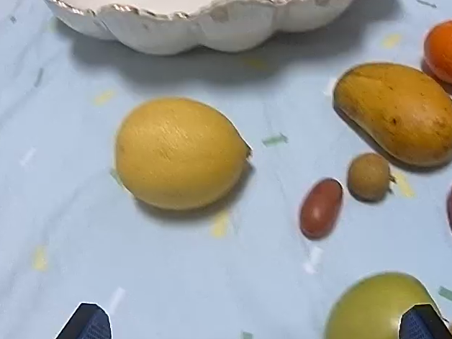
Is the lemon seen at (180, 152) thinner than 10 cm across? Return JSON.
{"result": true}
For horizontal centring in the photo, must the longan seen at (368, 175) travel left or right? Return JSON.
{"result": "left"}
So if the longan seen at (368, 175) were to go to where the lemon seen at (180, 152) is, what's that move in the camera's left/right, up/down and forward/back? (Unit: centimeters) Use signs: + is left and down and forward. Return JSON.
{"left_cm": 8.6, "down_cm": -0.9, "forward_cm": -1.7}
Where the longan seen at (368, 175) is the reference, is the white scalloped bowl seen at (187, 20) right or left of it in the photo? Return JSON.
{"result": "left"}
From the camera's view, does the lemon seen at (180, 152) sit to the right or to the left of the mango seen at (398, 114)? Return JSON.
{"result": "left"}
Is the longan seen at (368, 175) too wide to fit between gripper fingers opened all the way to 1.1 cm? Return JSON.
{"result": true}
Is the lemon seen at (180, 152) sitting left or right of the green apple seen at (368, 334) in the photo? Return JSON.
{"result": "left"}
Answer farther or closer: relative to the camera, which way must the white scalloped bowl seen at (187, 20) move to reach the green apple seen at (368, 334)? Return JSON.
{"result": "closer"}
